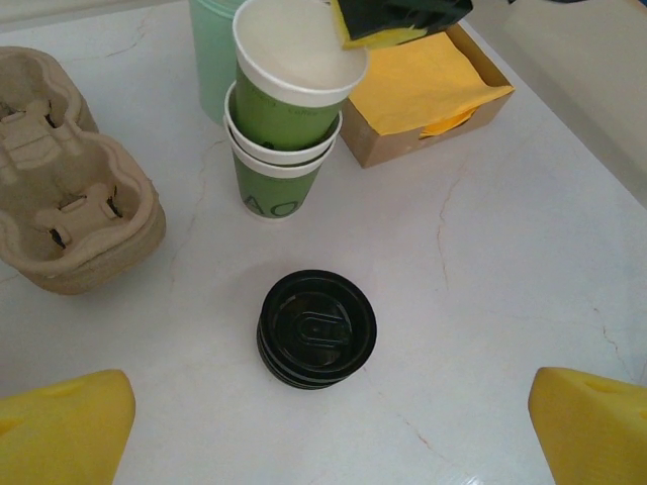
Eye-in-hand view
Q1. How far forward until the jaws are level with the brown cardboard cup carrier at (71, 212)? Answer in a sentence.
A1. The remaining forward travel before the fingers are even with the brown cardboard cup carrier at (71, 212) is 22.4 centimeters.

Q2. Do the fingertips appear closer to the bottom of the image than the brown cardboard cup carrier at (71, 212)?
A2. Yes.

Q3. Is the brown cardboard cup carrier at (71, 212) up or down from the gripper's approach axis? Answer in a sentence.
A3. To aim directly at the brown cardboard cup carrier at (71, 212), the end effector must shift, in its own frame, down.

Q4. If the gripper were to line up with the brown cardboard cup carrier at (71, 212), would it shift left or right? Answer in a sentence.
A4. In the photo, the brown cardboard cup carrier at (71, 212) is found to the left of the gripper.

